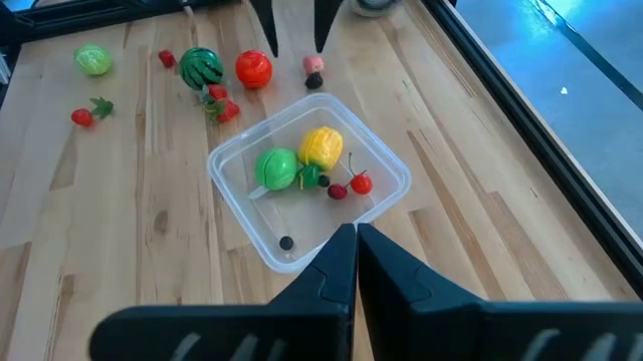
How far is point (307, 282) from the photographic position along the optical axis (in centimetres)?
6.6

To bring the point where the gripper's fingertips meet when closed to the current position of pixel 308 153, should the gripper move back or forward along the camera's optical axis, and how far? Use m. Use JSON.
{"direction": "forward", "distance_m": 0.280}

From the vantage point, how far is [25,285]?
364 mm

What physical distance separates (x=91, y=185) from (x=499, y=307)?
0.51 meters

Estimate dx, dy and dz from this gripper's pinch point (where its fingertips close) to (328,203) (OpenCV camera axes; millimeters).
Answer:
(-6, 7, 287)

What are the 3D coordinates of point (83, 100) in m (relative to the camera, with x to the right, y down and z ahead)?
(-0.380, -0.129, 0.508)

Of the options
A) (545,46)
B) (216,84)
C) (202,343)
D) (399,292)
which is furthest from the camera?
(545,46)

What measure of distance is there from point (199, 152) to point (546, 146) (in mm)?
450

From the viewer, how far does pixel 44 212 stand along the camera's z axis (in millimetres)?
410

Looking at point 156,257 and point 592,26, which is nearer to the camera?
point 156,257

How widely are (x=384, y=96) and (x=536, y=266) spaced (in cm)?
28.8

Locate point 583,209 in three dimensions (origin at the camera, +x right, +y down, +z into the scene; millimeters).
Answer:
(295, 31, 368)

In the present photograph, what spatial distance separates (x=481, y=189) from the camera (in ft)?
1.29

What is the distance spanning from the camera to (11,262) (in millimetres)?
379

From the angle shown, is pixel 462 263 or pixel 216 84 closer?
pixel 462 263

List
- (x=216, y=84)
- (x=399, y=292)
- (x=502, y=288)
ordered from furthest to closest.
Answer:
(x=216, y=84), (x=502, y=288), (x=399, y=292)

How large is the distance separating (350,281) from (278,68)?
0.50m

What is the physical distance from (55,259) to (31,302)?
4.8 centimetres

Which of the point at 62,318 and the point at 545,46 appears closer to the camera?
the point at 62,318

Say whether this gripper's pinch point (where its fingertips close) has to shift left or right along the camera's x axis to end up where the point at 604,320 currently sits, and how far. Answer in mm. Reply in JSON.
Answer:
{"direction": "right", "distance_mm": 19}

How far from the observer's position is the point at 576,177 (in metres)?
0.38

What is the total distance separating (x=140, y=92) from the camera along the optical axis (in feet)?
1.67

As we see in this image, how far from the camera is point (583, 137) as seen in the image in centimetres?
149.2

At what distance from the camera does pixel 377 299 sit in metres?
0.08

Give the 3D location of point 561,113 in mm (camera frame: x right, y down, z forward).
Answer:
(1151, -333, 1569)

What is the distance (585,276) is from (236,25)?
0.63m

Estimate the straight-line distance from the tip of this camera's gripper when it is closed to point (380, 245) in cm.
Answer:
2.3
